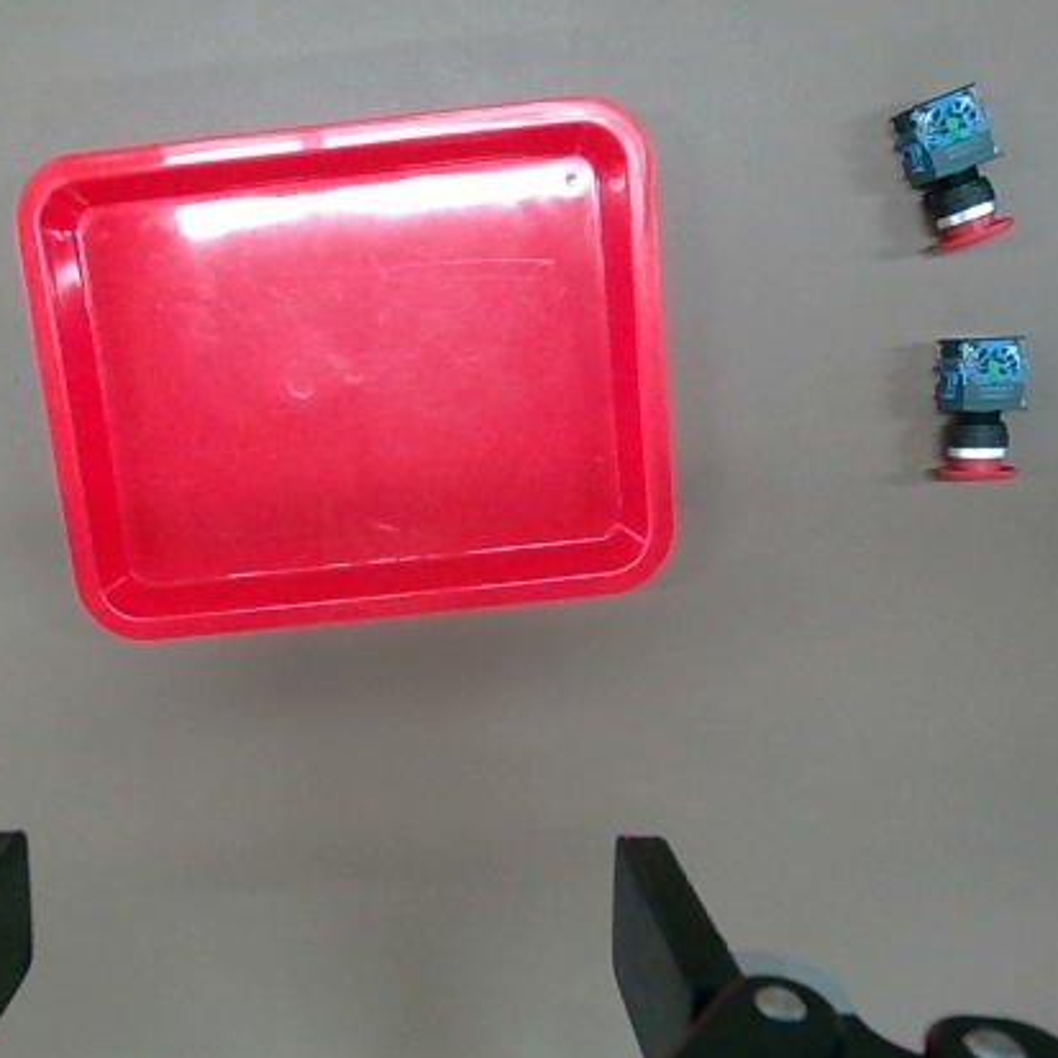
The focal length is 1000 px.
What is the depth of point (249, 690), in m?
0.590
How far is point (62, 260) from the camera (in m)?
0.531
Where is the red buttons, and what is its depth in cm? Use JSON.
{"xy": [951, 172], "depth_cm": 51.2}
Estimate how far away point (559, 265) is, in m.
0.543
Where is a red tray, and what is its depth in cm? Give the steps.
Location: (52, 370)
Edge pixels: (45, 401), (664, 339)
Size in pixels = sqrt((664 - 45)^2 + (401 - 339)^2) = 622 px
Actual size ≈ 33.2 cm
Distance from the camera = focal length * actual size / size in pixels = 1000 * 33.2 / 622 = 53.4 cm
